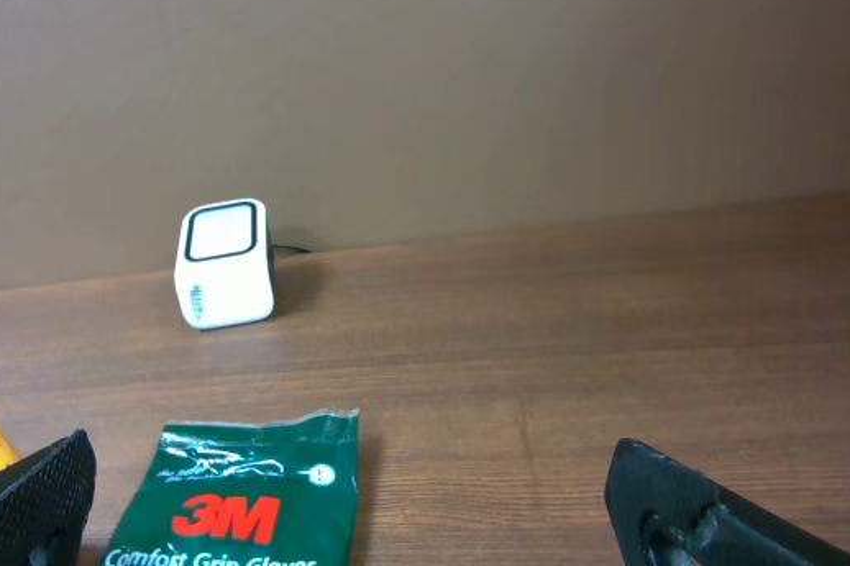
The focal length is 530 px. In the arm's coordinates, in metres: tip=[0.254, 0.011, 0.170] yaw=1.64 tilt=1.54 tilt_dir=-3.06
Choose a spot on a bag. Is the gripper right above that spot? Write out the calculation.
Bag: at (245, 501)
Going straight down, the gripper lands: below the image
Gap right in the image ≈ -0.086 m
Gap up in the image ≈ 0.141 m
Image right, in the arm's axes = (cos(yaw), sin(yaw)) = (cos(1.64), sin(1.64)) = (-0.069, 0.998)
Image up, in the arm's axes = (-sin(yaw), cos(yaw)) = (-0.998, -0.069)
Move = gap right · image right + gap up · image up = -0.086 · (-0.069, 0.998) + 0.141 · (-0.998, -0.069) = (-0.135, -0.096) m
New position = tip + move = (0.254, 0.011) + (-0.135, -0.096) = (0.119, -0.085) m
Length of the move = √((-0.135)² + (-0.096)²) = 0.166 m
Lined up (within 0.02 m)? 0.166 ≥ 0.02, so no
